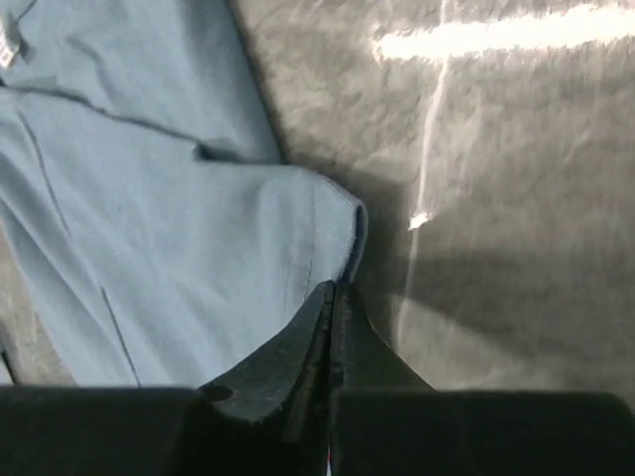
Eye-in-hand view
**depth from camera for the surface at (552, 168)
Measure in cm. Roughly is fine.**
Roughly 11 centimeters from the viewpoint.

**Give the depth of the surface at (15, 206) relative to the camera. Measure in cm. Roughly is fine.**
30 centimeters, roughly.

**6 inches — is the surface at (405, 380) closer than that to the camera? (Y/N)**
Y

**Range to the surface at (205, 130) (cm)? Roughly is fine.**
17 centimeters, roughly.

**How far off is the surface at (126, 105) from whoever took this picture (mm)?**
Around 203 millimeters.

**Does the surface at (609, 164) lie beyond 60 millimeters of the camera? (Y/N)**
Y

